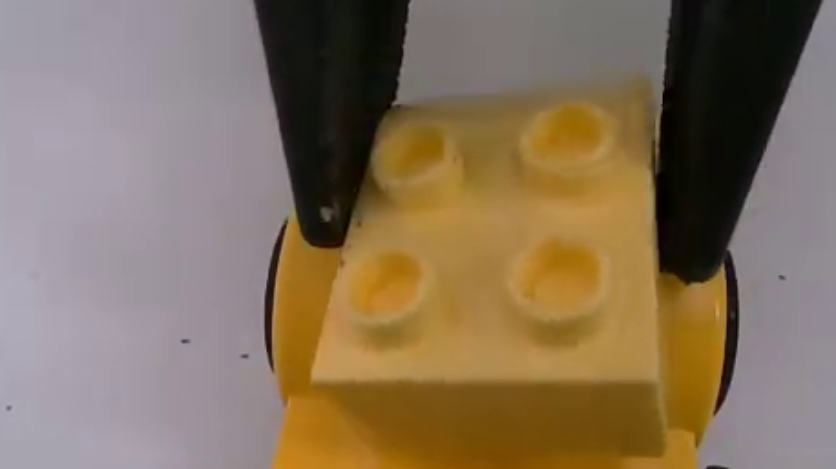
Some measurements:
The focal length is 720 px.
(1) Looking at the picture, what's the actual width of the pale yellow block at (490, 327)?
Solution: 3.1 cm
